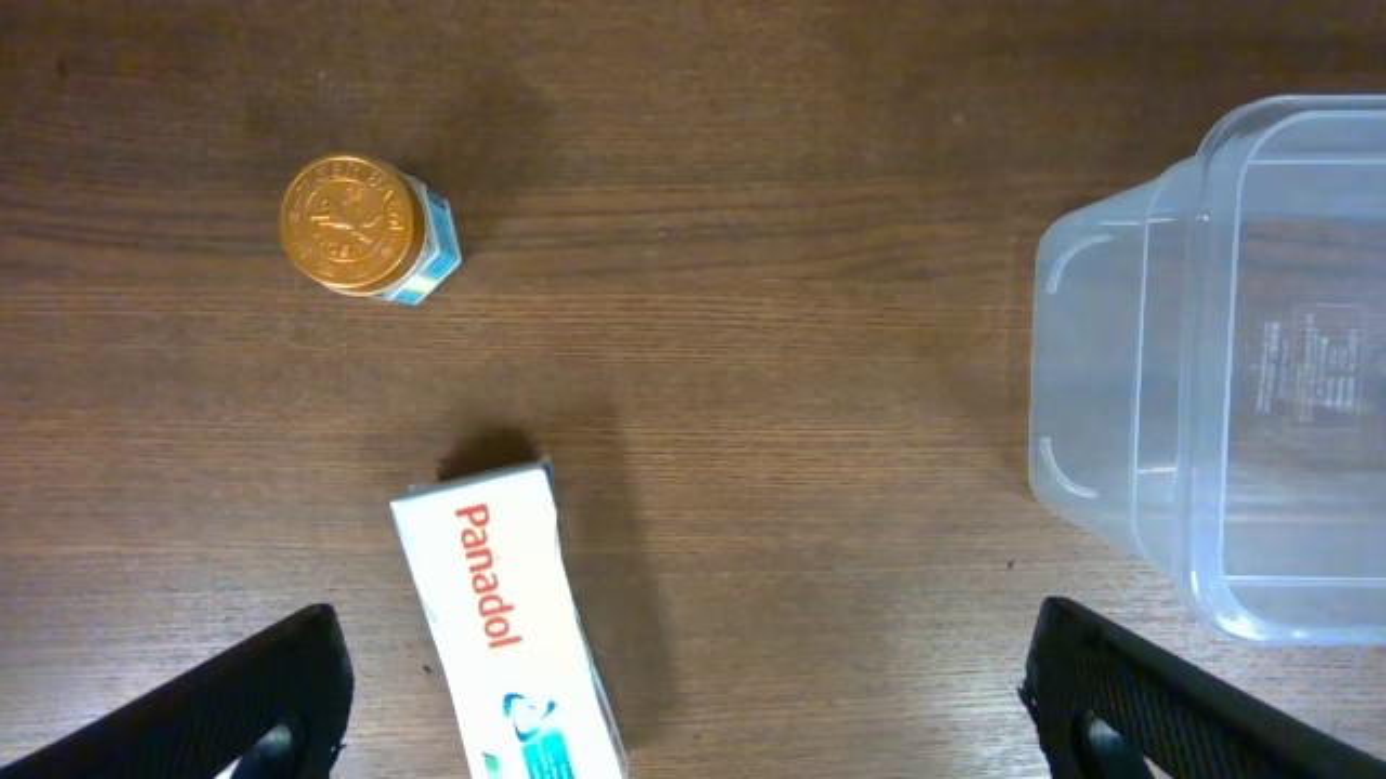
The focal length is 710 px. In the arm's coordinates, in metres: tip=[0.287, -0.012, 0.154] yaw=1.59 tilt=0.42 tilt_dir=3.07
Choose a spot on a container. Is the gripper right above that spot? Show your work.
Container: pixel (1209, 392)
Where the gripper would land: (674, 466)
Error right in the image ≈ 0.127 m
Error up in the image ≈ 0.033 m
Image right, in the arm's axes = (cos(yaw), sin(yaw)) = (cos(1.59), sin(1.59)) = (-0.019, 1.000)
Image up, in the arm's axes = (-sin(yaw), cos(yaw)) = (-1.000, -0.019)
Move = error right × image right + error up × image up = 0.127 × (-0.019, 1.000) + 0.033 × (-1.000, -0.019) = (-0.035, 0.126) m
Goal = tip + move = (0.287, -0.012) + (-0.035, 0.126) = (0.252, 0.114) m
Distance to move = √((-0.035)² + 0.126²) = 0.131 m
Lined up (within 0.02 m)? 0.131 ≥ 0.02, so no
